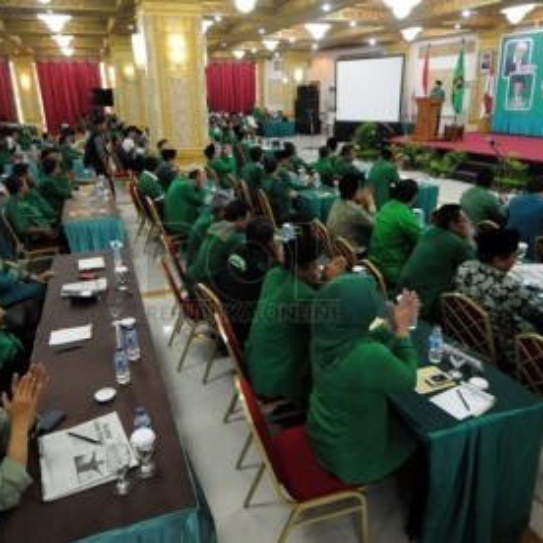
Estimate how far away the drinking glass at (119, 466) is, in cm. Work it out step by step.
Opposite edges: (115, 442), (122, 495)
Real size ≈ 19.4 cm
Size in pixels = √((122 − 115)² + (495 − 442)²) = 53 px
Focal length ≈ 480 px
Distance from the camera = focal length × real size ÷ size in pixels = 480 × 19.4 ÷ 53 = 175.7 cm
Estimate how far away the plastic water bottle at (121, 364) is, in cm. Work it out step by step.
Opposite edges: (120, 348), (123, 385)
Real size ≈ 18.3 cm
Size in pixels = √((123 − 120)² + (385 − 348)²) = 37 px
Distance from the camera = focal length × real size ÷ size in pixels = 480 × 18.3 ÷ 37 = 237.4 cm
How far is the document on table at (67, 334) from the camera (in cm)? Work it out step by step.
Opposite edges: (48, 339), (92, 331)
Real size ≈ 25.6 cm
Size in pixels = √((92 − 48)² + (339 − 331)²) = 45 px
Distance from the camera = focal length × real size ÷ size in pixels = 480 × 25.6 ÷ 45 = 273.1 cm
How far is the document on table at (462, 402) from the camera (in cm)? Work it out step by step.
Opposite edges: (429, 399), (495, 400)
Real size ≈ 28.6 cm
Size in pixels = √((495 − 429)² + (400 − 399)²) = 66 px
Distance from the camera = focal length × real size ÷ size in pixels = 480 × 28.6 ÷ 66 = 208.0 cm
